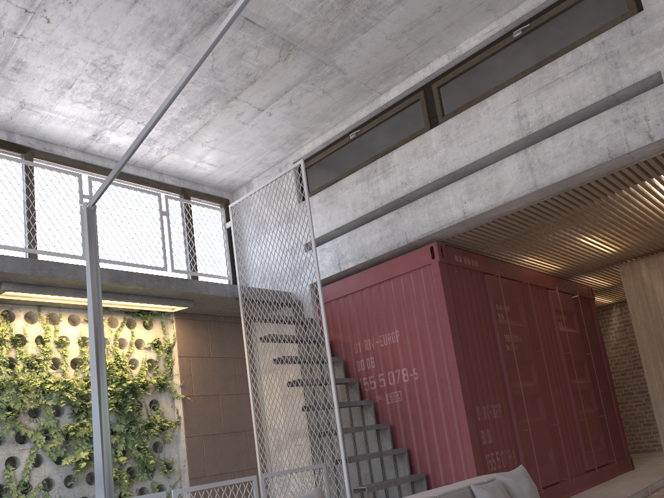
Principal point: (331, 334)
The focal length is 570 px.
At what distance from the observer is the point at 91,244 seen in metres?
3.22

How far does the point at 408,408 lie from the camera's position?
6.43 meters

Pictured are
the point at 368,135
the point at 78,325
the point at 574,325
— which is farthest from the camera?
the point at 574,325

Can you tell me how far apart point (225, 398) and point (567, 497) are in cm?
457

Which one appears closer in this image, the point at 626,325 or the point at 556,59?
the point at 556,59

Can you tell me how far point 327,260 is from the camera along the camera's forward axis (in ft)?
23.8

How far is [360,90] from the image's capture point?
659cm

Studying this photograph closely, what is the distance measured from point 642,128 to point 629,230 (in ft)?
8.52

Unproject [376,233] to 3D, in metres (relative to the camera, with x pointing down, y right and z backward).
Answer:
(-1.20, 0.52, -6.71)

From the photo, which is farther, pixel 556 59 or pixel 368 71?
pixel 368 71

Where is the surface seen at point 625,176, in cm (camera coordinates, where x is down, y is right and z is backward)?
(-150, 279, -540)

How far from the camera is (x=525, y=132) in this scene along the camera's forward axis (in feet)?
18.0

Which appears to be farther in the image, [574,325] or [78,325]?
[574,325]

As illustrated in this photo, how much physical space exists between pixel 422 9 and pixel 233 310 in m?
4.12

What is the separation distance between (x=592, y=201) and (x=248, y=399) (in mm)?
4846

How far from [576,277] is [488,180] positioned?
427 centimetres

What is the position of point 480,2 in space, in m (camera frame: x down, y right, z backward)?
(-3.20, 1.43, -5.48)

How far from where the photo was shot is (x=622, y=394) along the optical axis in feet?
39.6

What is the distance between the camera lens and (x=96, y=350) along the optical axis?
311cm

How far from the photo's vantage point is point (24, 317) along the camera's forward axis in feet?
20.6

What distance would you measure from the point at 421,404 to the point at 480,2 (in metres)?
4.08

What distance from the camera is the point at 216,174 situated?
318 inches

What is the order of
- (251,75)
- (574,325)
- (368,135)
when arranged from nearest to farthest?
(251,75), (368,135), (574,325)
